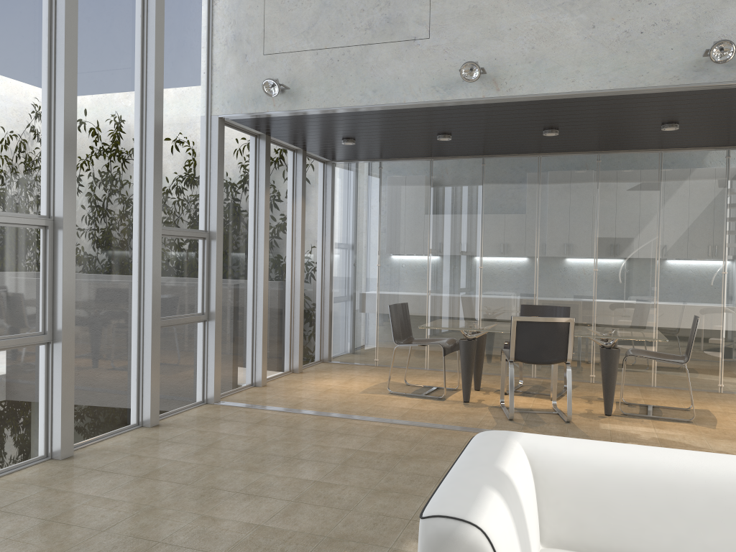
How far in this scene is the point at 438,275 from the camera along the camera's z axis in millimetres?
8084

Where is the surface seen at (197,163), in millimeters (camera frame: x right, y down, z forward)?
(-1559, -1027, 5821)

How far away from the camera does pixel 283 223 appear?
7.47m

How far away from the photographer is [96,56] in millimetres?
4619

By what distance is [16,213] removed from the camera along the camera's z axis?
13.2 ft

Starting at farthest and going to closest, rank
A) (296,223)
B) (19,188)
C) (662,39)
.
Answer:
(296,223) > (662,39) > (19,188)

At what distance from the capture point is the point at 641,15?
15.5 feet

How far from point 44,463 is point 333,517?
209 centimetres

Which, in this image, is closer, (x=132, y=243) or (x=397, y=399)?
(x=132, y=243)

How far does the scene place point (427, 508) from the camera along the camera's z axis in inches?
69.6

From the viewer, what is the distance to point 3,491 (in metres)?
3.67

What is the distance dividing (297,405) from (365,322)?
2515 mm

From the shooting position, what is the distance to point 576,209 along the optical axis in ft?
24.6

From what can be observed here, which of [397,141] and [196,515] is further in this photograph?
[397,141]

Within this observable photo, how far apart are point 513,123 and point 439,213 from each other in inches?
87.6

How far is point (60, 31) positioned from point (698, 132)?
564 centimetres

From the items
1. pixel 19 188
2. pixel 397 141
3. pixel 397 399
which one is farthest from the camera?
pixel 397 141

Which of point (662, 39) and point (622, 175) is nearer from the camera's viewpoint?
point (662, 39)

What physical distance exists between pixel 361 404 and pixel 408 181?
128 inches

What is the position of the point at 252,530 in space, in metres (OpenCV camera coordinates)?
(-0.58, 1.28, 3.22)

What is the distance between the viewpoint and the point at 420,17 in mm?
5266

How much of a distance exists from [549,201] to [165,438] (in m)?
5.10

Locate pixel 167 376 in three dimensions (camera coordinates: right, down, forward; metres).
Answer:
(-1.73, 0.87, 5.49)
